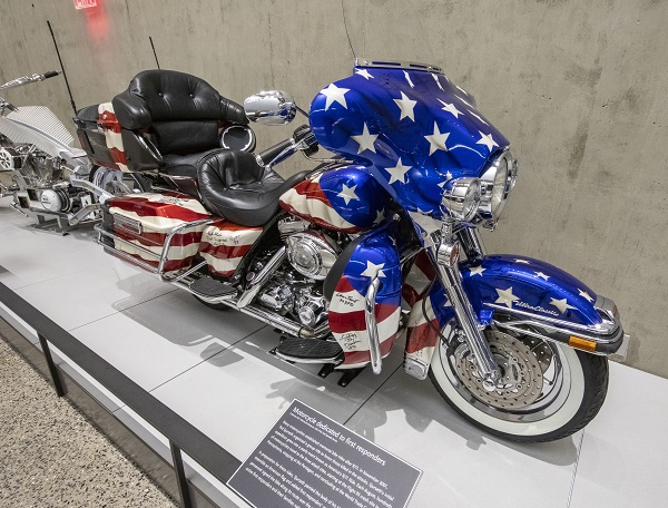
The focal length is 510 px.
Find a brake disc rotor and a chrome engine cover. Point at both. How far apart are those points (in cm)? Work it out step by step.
Brake disc rotor: pixel (511, 369), depth ≈ 167.0 cm
Chrome engine cover: pixel (312, 254), depth ≈ 178.3 cm
Difference in the image plane ≈ 75.3 cm
Depth difference = 178.3 - 167.0 = 11.3 cm
Distance = √(difference in the image plane² + depth difference²) = √(75.3² + 11.3²) = 76.1 cm
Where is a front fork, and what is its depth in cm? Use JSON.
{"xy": [460, 298], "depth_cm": 153.9}
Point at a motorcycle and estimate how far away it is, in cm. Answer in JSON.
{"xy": [376, 246], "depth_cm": 163.8}
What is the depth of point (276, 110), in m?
1.53
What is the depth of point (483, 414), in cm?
177.2
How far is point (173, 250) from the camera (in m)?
2.16
